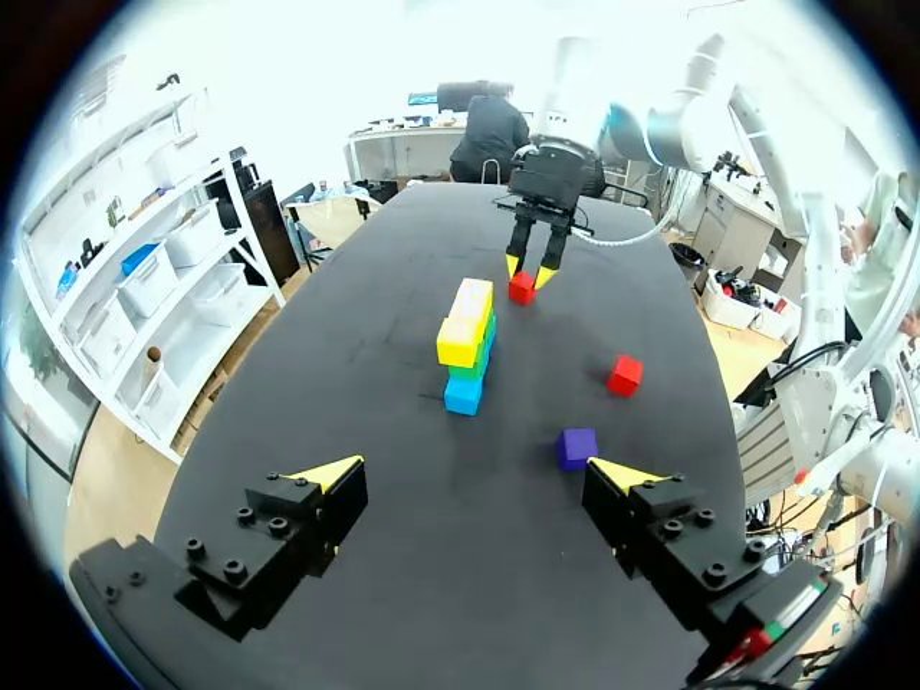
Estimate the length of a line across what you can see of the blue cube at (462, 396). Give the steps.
True span ≈ 3.4 cm
Edges: (444, 395), (480, 398)
Apparent span = sqrt((480 - 444)^2 + (398 - 395)^2) = 36 px
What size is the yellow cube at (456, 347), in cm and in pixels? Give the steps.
True span ≈ 4.1 cm
Edges: (455, 366), (459, 318)
Apparent span = sqrt((459 - 455)^2 + (366 - 318)^2) = 48 px
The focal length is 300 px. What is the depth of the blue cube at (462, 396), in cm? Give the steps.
Depth = focal length * true span / apparent span = 300 * 3.4 / 36 = 28.3 cm
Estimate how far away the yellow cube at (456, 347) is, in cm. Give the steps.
Depth = focal length * true span / apparent span = 300 * 4.1 / 48 = 25.6 cm
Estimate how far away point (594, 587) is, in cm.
18.5
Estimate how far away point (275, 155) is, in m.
1.61
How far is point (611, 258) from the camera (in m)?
0.51
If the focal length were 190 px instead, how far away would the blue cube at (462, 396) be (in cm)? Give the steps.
Depth = focal length * true span / apparent span = 190 * 3.4 / 36 = 17.9 cm
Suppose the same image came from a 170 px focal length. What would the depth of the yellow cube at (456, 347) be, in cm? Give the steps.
Depth = focal length * true span / apparent span = 170 * 4.1 / 48 = 14.5 cm
